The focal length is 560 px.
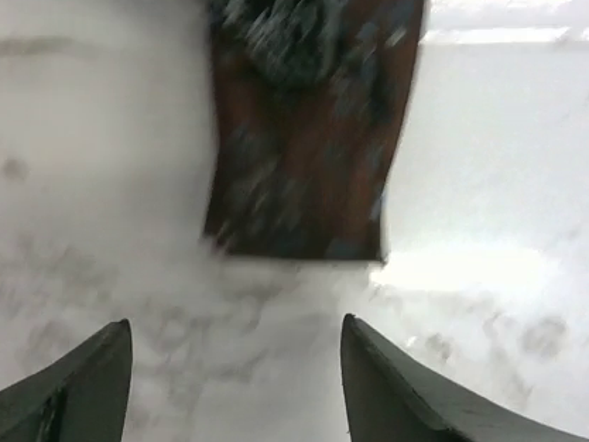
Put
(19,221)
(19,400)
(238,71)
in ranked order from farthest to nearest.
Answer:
(19,221) > (238,71) > (19,400)

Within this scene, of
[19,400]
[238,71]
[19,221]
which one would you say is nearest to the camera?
[19,400]

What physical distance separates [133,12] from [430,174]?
0.087 metres

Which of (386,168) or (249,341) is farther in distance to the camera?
(249,341)

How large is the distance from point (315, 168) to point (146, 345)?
0.240 ft

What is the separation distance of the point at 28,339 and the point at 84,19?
0.090 metres

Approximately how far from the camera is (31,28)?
0.140 m

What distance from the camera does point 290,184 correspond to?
13.0 centimetres

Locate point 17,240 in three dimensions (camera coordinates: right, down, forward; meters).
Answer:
(-0.078, 0.005, 0.149)

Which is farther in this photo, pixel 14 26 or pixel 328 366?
pixel 328 366

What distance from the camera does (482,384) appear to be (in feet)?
0.542

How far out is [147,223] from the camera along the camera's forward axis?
15.0 centimetres

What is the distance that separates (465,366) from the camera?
0.538 ft

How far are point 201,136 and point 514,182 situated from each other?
0.084 meters

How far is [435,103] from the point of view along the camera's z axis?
0.150 meters

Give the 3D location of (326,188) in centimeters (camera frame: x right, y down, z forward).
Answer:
(0.7, -0.7, 13.1)

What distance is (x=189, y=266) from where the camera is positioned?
0.503ft

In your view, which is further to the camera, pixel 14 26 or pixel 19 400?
pixel 14 26

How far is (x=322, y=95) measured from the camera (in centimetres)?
12.7

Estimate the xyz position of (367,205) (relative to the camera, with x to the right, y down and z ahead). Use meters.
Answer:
(0.017, -0.003, 0.133)

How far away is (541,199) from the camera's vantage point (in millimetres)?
156

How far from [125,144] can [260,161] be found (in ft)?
0.136
